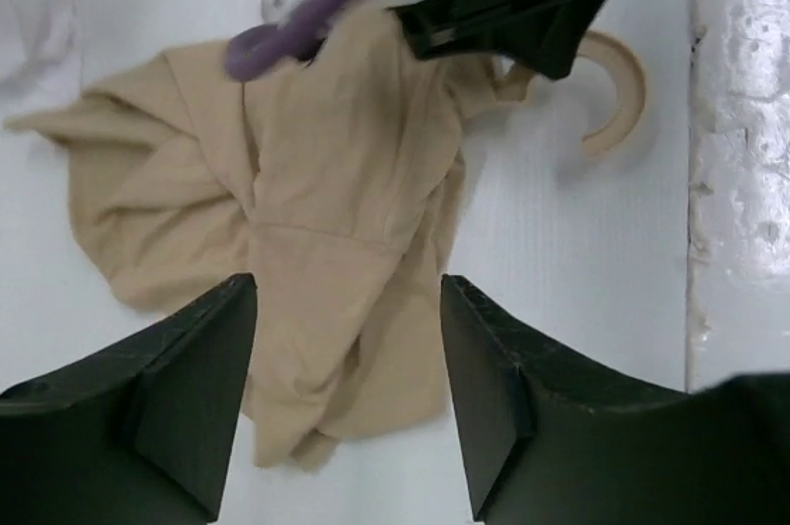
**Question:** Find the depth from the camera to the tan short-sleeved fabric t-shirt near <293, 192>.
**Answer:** 0.384 metres

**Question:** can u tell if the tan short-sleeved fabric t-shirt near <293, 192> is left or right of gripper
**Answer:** Left

